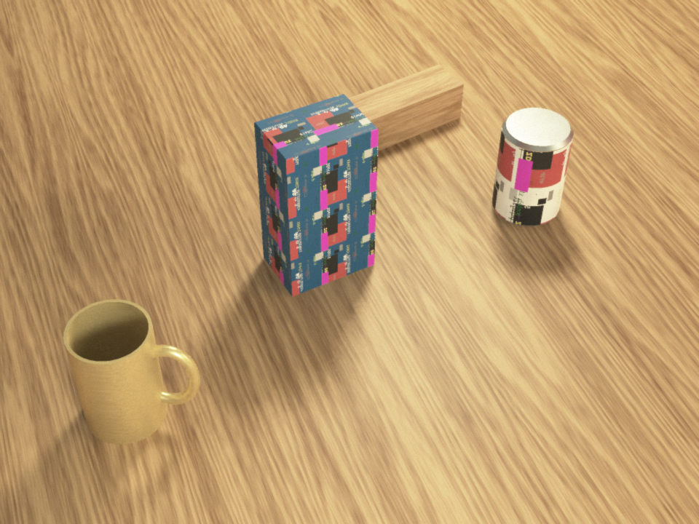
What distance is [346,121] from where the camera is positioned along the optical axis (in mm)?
968

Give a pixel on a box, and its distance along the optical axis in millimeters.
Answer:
[317,192], 971 millimeters

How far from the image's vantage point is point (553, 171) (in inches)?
42.20

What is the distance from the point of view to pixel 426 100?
1214mm

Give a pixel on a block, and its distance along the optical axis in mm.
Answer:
(412, 105), 1206 mm

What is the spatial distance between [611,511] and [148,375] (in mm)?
406

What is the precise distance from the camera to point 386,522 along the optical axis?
86.0 centimetres

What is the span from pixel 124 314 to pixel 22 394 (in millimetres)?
142

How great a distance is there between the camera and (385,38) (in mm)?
1398

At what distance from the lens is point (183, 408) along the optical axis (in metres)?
0.94

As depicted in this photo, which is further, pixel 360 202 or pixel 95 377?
pixel 360 202

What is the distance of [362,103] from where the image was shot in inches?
47.44

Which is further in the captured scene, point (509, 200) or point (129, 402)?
point (509, 200)

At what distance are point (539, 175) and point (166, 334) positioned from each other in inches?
16.21

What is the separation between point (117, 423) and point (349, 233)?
0.29 m

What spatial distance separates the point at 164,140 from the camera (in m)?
1.23

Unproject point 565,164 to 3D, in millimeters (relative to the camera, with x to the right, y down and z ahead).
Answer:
(225, -102, 1080)

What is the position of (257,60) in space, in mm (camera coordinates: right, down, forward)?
(-121, -264, 1357)
